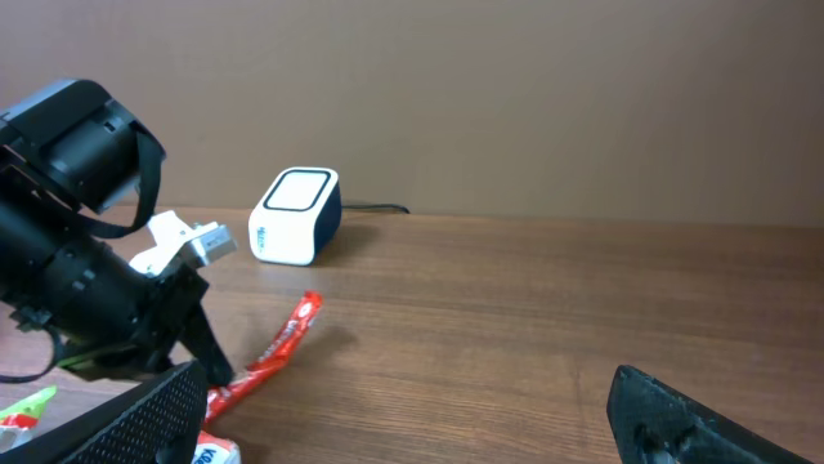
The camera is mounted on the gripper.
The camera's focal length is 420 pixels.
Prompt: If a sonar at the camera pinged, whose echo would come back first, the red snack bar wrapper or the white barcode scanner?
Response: the red snack bar wrapper

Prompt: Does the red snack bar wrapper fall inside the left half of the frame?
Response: yes

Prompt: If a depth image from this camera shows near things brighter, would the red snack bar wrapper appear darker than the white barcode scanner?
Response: no

